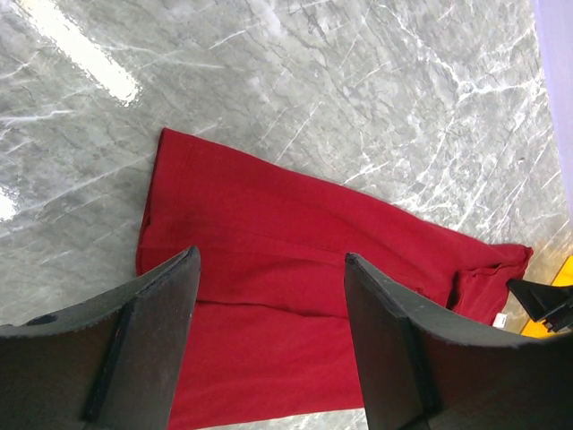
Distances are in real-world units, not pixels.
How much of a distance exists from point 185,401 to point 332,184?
237mm

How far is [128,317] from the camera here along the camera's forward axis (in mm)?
84

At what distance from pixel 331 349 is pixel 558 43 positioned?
0.480 metres

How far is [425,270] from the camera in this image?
44.7 centimetres

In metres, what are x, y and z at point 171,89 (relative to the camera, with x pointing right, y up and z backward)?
(-0.077, 0.086, -0.235)

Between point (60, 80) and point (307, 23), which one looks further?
point (307, 23)

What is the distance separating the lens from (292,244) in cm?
32.4

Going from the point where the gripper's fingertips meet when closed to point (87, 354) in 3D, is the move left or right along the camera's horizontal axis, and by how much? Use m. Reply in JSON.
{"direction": "left", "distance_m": 0.032}

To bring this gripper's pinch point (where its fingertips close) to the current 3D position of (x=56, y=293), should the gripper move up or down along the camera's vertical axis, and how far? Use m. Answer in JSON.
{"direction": "down", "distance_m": 0.034}

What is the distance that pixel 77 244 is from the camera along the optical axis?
23.2 centimetres

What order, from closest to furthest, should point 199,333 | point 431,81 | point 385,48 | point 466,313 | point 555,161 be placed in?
point 199,333 → point 385,48 → point 431,81 → point 466,313 → point 555,161

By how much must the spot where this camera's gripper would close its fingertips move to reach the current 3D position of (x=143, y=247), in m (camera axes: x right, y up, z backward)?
(-0.097, -0.004, -0.104)

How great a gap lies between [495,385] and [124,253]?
9.77 inches

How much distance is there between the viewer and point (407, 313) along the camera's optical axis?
0.083m

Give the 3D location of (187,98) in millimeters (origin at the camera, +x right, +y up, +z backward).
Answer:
(-68, 83, -242)

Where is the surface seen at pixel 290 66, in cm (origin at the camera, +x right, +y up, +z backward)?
(0.4, 11.9, -27.7)

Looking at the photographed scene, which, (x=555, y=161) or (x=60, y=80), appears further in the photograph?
(x=555, y=161)

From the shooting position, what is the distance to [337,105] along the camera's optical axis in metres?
0.311

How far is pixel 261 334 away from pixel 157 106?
0.731ft

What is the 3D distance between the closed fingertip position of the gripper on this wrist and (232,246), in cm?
14.7

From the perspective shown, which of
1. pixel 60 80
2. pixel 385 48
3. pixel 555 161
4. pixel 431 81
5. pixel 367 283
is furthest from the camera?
pixel 555 161

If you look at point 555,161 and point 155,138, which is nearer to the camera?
point 155,138

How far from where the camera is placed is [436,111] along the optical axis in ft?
1.260

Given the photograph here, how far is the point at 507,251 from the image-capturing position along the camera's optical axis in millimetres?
557

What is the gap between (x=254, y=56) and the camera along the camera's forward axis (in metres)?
0.259

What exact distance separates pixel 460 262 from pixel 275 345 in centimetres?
29.5

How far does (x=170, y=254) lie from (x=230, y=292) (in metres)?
0.065
